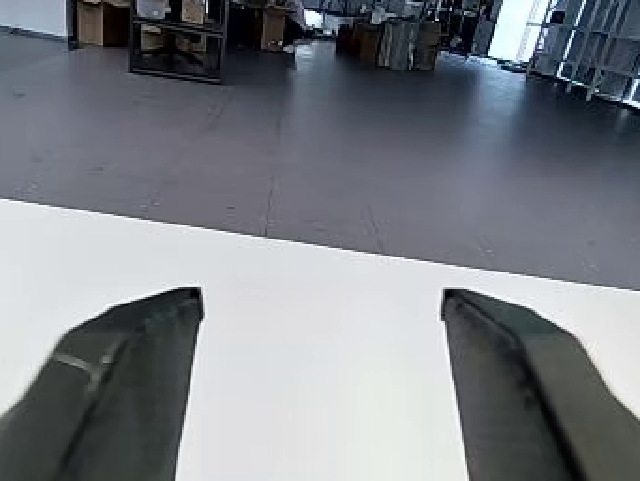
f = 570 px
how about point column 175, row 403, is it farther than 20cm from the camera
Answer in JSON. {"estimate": false}
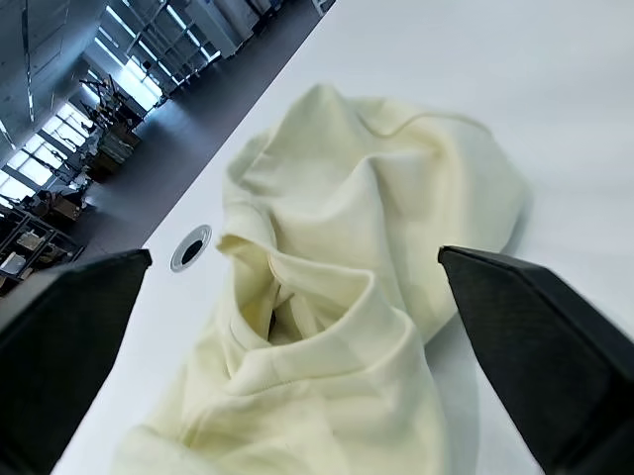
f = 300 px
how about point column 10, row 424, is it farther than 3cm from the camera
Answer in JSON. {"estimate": true}
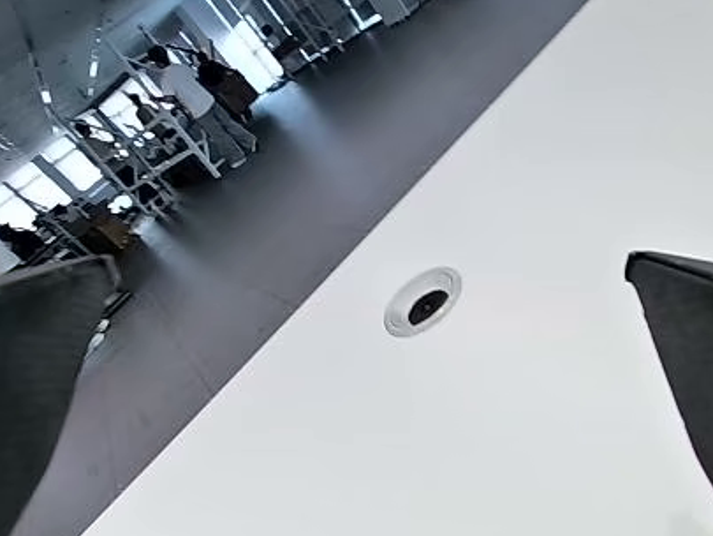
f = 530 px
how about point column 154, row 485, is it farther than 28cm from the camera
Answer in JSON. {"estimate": true}
